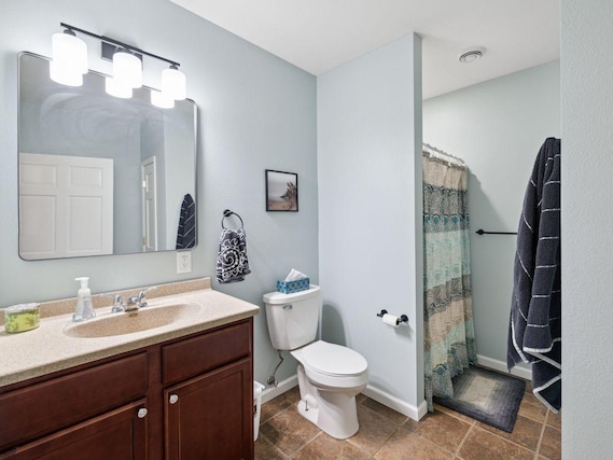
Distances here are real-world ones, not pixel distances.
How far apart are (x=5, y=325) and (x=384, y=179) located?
2047mm

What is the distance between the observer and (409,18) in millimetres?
1795

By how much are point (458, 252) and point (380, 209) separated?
89 cm

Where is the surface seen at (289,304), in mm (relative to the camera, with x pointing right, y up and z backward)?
(-113, -507, -2042)

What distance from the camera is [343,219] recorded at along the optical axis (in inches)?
93.2

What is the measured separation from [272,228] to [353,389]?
46.5 inches

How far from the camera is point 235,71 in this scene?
6.59 ft

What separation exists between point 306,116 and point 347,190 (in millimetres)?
715

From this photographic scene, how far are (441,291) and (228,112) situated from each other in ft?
6.46

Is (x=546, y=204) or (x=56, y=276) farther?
(x=56, y=276)

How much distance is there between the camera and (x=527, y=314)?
3.58 feet

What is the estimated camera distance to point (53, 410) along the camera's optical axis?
972 mm

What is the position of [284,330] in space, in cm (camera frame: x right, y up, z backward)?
(-14, -68, -204)

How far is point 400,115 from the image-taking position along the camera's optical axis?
1.98 m

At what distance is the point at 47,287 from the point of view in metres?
1.37

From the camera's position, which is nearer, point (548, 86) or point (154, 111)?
point (154, 111)

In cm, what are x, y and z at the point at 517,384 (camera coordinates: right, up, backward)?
(165, -120, -228)

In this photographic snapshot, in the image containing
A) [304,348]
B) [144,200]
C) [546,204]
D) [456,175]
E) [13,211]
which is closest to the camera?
[546,204]

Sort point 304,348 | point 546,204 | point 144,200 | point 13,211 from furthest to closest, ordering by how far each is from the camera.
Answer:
1. point 304,348
2. point 144,200
3. point 13,211
4. point 546,204

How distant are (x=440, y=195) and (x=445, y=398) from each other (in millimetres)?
1487

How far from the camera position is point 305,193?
2.46 m

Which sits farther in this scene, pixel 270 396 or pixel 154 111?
pixel 270 396

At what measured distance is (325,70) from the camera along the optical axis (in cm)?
244
